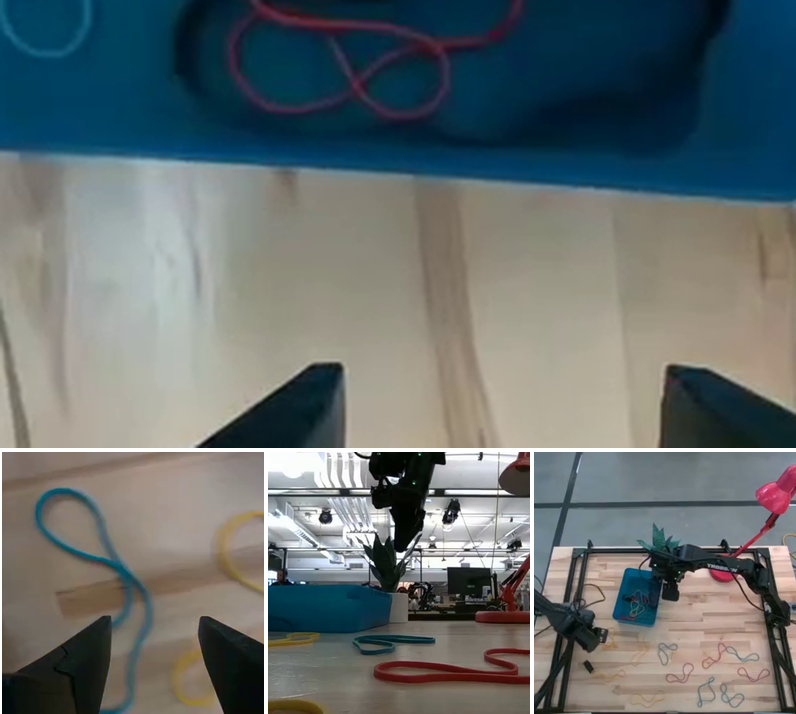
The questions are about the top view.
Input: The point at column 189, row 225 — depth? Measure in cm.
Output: 25.5 centimetres.
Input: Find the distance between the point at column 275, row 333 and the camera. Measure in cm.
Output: 25.8 centimetres.
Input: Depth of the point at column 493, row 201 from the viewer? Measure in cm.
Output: 25.9 centimetres.
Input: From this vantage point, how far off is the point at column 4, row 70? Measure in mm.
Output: 249 millimetres.
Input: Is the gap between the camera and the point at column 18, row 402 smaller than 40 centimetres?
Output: Yep.
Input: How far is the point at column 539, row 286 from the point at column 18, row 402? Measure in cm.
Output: 15.2 centimetres.
